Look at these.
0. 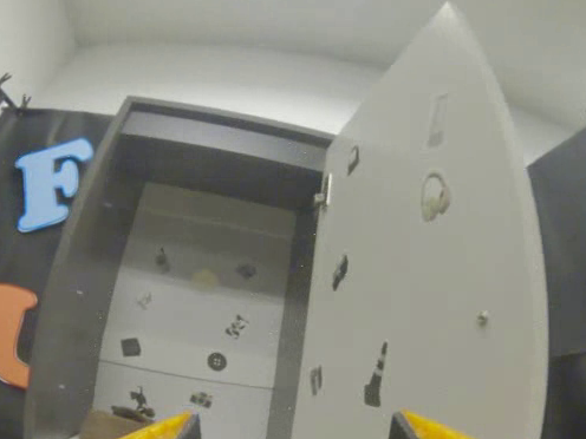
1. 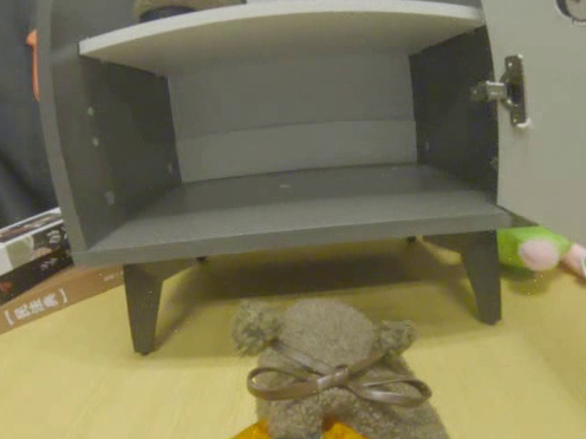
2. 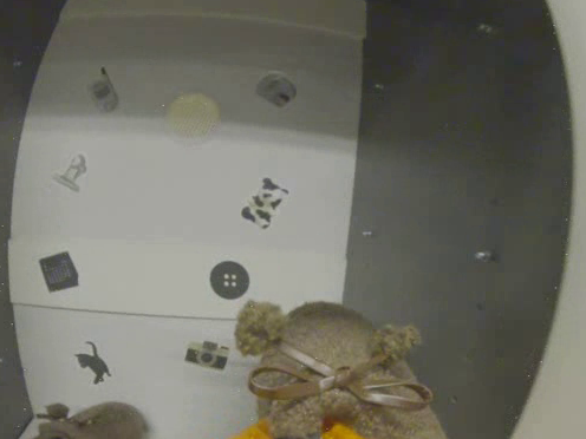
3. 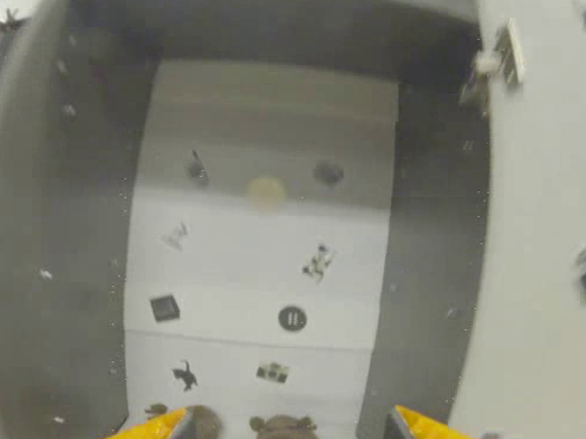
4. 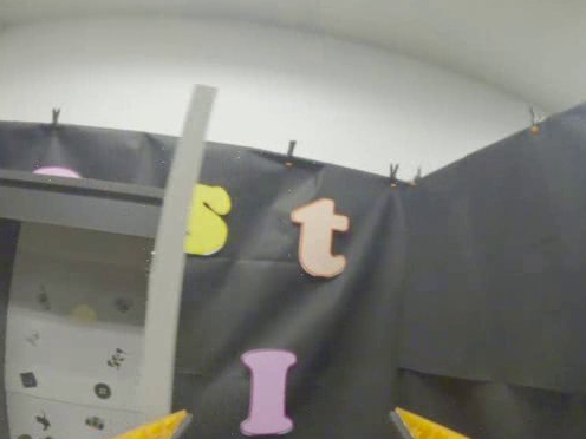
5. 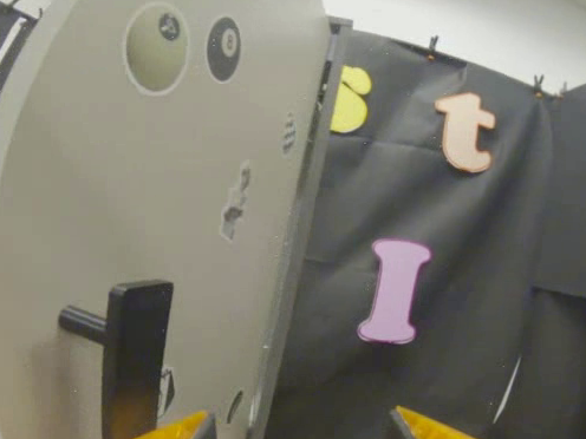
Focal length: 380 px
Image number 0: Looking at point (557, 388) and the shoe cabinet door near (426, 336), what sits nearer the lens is the shoe cabinet door near (426, 336).
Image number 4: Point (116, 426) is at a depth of 62.5cm.
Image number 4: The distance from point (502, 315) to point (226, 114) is 114.8cm.
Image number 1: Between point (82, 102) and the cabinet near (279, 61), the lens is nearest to point (82, 102).
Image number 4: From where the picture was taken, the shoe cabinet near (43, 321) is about 64.9cm away.
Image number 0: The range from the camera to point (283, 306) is 76.5cm.
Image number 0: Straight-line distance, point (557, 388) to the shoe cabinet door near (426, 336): 89.9cm.
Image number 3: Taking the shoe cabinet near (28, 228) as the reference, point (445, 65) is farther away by 9.7cm.
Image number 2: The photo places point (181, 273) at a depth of 35.0cm.
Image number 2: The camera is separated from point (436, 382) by 19.5cm.
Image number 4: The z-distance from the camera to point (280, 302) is 107.8cm.
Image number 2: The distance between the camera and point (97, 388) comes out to 32.4cm.
